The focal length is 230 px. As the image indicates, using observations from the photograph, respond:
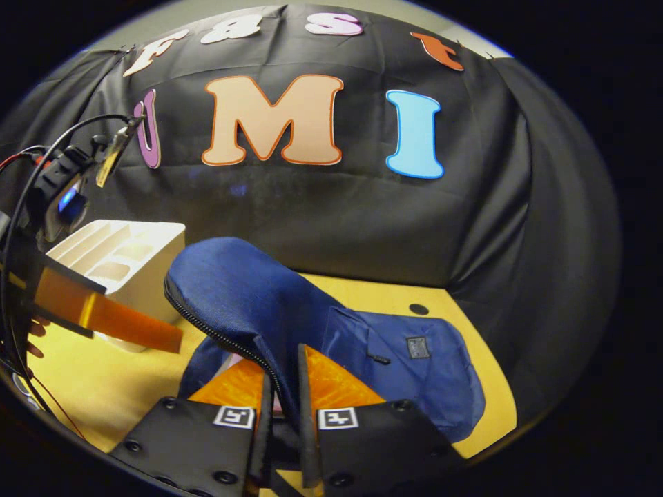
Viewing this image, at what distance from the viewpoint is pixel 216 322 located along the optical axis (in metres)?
0.096

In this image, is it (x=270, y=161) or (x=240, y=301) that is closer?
(x=240, y=301)

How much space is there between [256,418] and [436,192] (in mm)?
659

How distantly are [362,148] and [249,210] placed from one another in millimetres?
364

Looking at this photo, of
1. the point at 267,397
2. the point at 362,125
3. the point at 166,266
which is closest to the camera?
the point at 267,397

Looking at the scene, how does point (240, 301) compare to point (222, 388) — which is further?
point (240, 301)

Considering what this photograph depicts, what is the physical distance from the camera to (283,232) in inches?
23.94

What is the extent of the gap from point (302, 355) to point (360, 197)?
520 millimetres

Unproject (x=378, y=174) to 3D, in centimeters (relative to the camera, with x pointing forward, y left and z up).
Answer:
(55.3, -13.0, 22.2)

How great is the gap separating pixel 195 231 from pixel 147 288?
1.363 ft

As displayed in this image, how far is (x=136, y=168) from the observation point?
18.69 inches

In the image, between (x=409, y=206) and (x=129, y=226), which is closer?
(x=129, y=226)

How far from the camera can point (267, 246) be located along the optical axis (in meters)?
0.624

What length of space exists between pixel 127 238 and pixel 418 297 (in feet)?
2.539

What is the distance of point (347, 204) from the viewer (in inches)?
22.91

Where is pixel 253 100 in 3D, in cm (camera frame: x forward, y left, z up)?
(43.1, 18.1, 44.8)

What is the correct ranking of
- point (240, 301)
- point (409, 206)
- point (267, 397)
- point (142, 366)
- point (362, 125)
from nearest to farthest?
point (267, 397), point (240, 301), point (142, 366), point (362, 125), point (409, 206)

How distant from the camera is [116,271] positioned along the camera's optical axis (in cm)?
23.1

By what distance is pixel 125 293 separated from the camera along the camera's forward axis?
7.28 inches

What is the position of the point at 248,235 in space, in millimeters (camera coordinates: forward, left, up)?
(611, 239, 44)

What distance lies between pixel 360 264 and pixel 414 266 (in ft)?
0.572

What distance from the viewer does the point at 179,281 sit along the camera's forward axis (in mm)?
104

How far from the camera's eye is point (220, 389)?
0.071 metres
